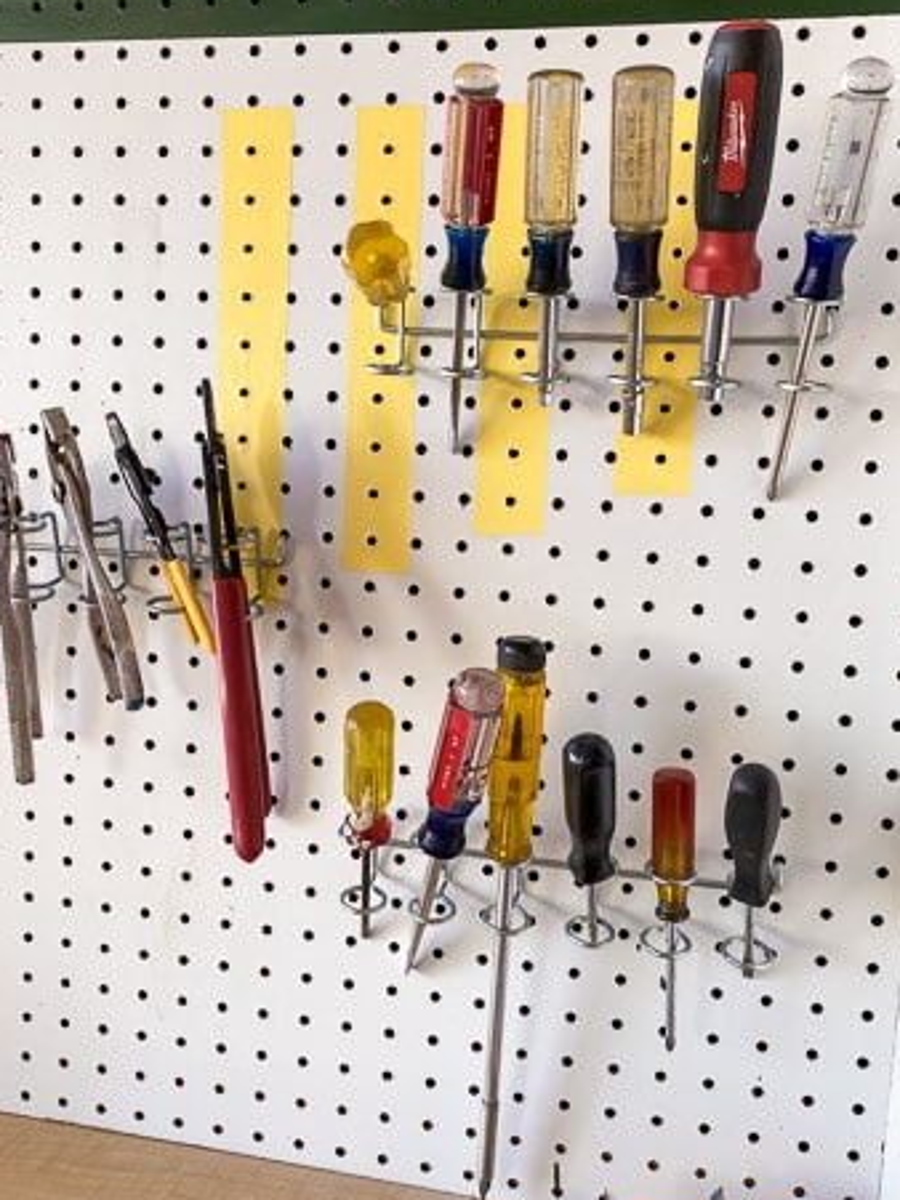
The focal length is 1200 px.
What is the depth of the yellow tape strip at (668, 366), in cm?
80.8
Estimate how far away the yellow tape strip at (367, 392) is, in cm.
85.2
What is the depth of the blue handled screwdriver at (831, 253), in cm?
70.1
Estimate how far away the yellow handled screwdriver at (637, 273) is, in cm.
72.0
